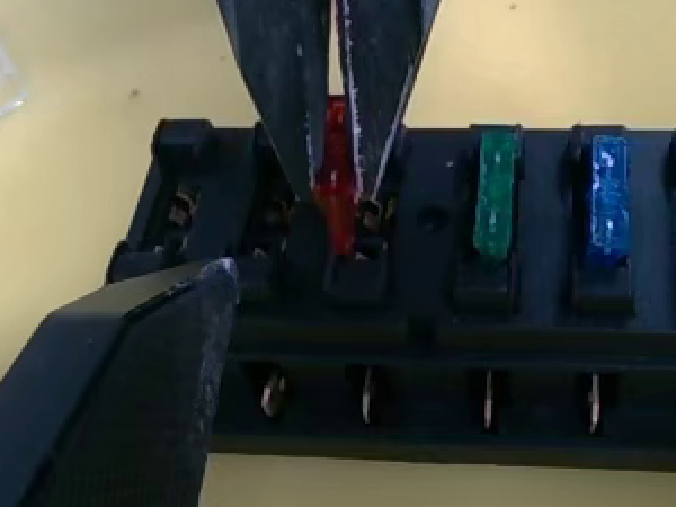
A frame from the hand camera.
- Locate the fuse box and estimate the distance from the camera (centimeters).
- (467, 300), 11.3 cm
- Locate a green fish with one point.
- This image doesn't seem to have a green fish in it.
